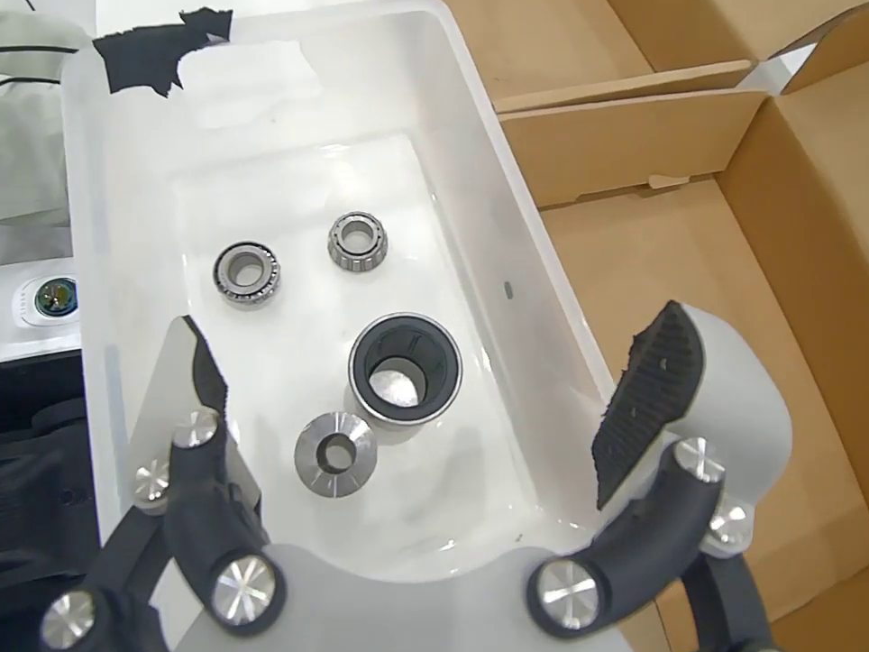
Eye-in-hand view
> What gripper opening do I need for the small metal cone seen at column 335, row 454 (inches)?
1.4in.
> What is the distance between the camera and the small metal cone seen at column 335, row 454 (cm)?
19.7cm.
